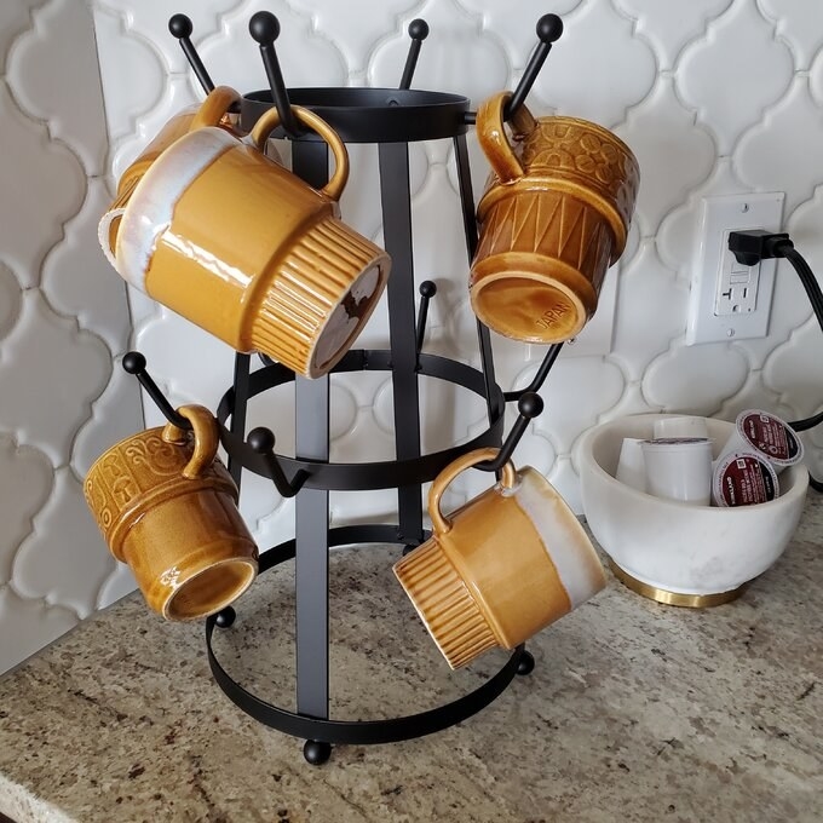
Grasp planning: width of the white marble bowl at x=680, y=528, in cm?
My estimate is 14.2 cm.
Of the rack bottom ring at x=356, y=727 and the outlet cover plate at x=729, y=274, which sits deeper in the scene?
The outlet cover plate, I'd say.
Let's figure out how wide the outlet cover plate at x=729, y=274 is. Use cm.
I'd estimate 6.1 cm.
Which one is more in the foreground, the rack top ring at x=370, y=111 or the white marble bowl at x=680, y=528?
The nearer one is the rack top ring.
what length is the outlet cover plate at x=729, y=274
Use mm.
It measures roughly 113 mm.
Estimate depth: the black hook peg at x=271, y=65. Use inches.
Estimated at 28.4 in.
